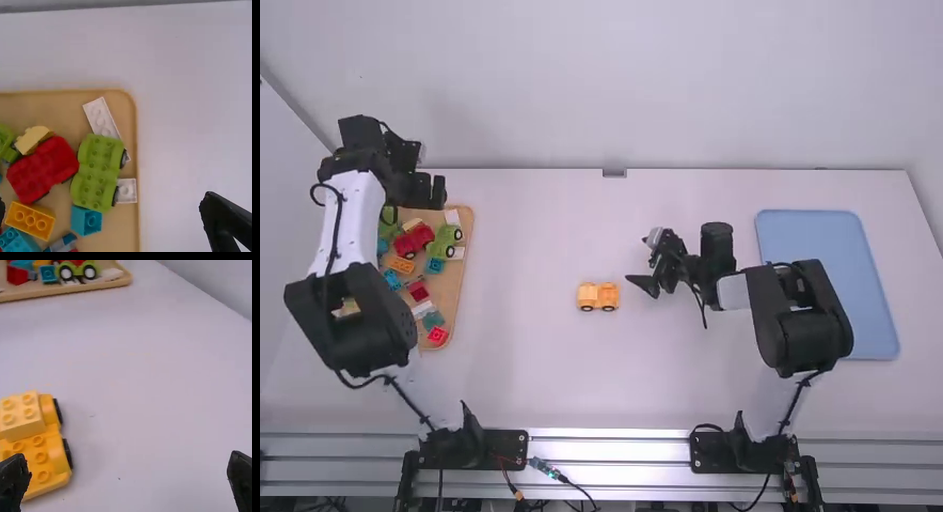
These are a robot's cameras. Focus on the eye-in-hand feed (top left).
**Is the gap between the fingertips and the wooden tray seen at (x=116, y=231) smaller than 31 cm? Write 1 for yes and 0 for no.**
1

